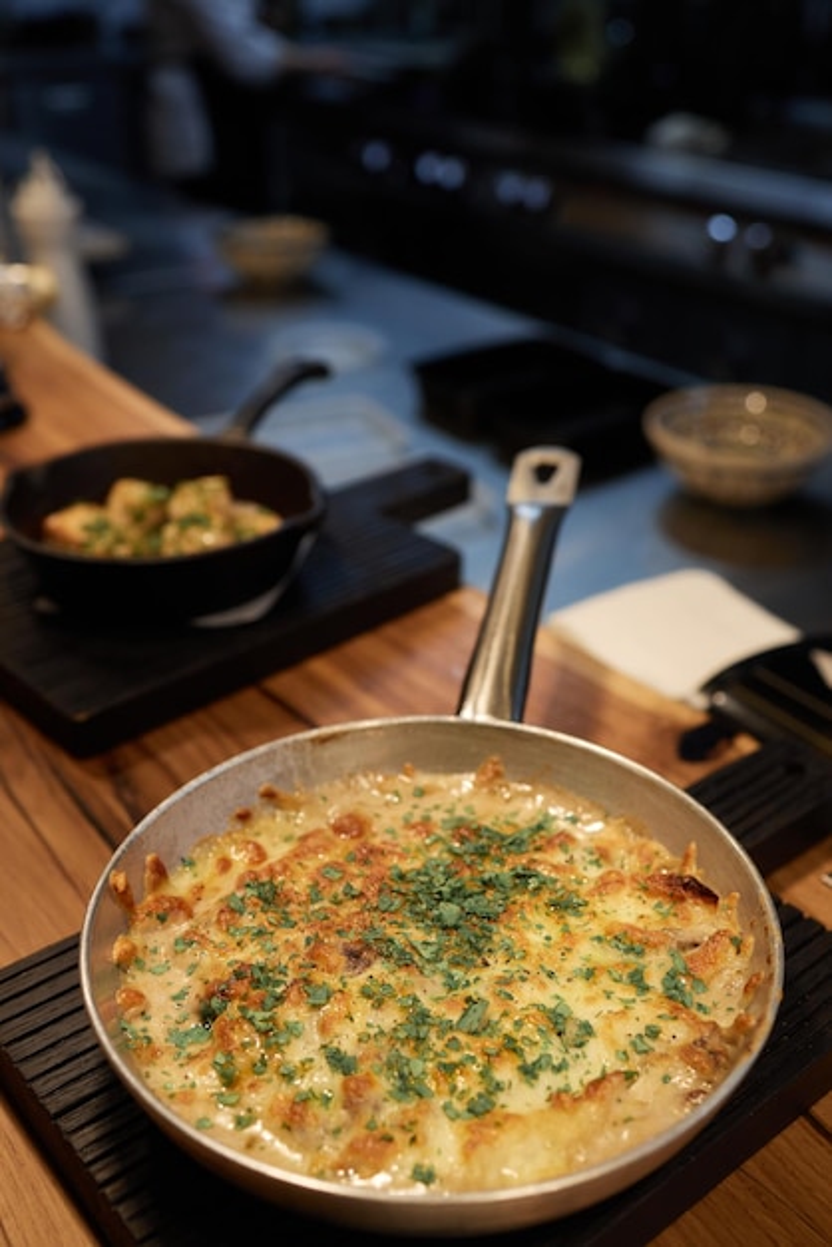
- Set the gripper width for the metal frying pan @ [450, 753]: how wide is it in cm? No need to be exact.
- 25 cm
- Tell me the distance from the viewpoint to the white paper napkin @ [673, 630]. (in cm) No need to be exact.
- 99 cm
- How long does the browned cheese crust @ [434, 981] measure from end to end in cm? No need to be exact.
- 24 cm
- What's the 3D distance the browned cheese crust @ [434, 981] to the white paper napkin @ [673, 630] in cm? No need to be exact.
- 35 cm
